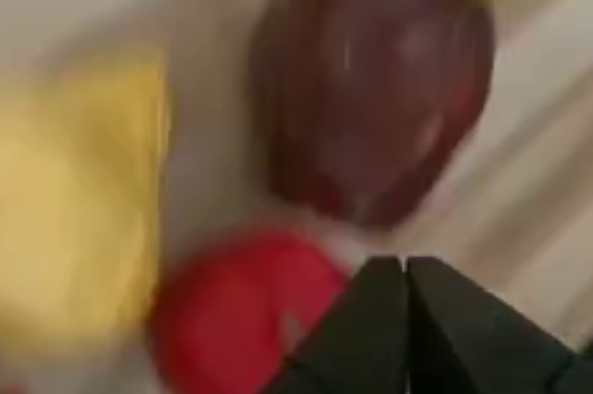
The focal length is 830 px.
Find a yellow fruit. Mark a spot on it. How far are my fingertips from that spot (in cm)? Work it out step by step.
Where the fingertips would meet: at (412, 292), depth ≈ 11.0 cm
Yellow fruit: at (11, 189), depth ≈ 17.6 cm
Forward = object depth - fingertip depth = 17.6 - 11.0 = 6.6 cm
Right of the fingertips ≈ -8.0 cm
Down from the fingertips ≈ -1.0 cm
Total distance = √(forward² + right² + down²) = √(6.6² + (-8.0)² + (-1.0)²) = 10.4 cm
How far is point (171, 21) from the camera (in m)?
0.26
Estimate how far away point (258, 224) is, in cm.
28.0
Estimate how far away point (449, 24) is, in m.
0.23
